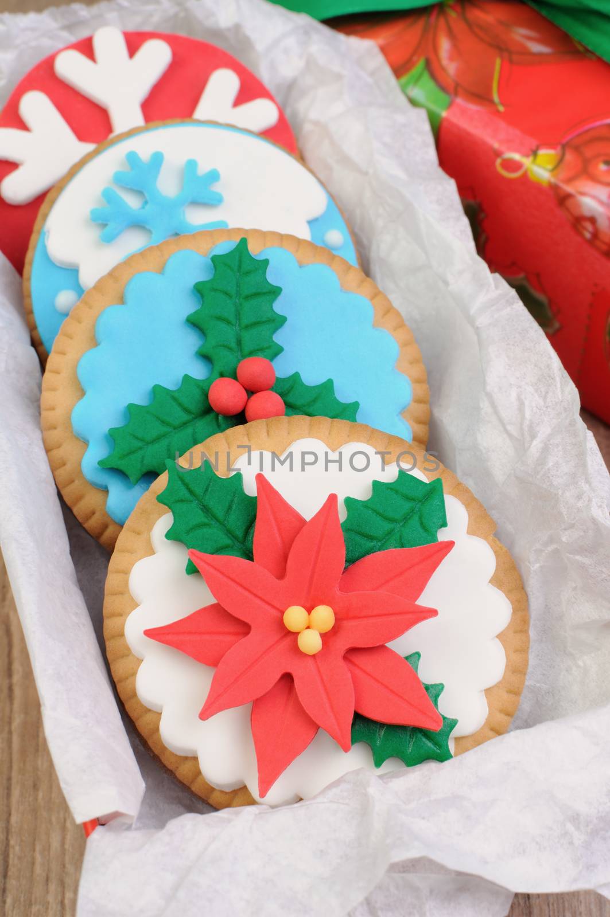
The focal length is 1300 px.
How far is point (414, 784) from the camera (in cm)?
21.4
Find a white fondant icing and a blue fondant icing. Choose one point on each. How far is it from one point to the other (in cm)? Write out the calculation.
White fondant icing: pixel (436, 637), depth ~ 23.5 cm
Blue fondant icing: pixel (174, 347), depth ~ 25.4 cm
Difference across the image ~ 7.4 cm
Depth difference = 25.4 - 23.5 = 1.9 cm
Total distance = sqrt(difference across the image**2 + depth difference**2) = sqrt(7.4**2 + 1.9**2) = 7.6 cm
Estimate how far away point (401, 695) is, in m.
0.220
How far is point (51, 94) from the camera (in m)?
0.293
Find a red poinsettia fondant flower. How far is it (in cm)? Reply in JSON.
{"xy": [307, 631], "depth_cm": 21.6}
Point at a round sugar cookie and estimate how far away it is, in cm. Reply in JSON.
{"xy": [310, 611], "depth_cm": 22.1}
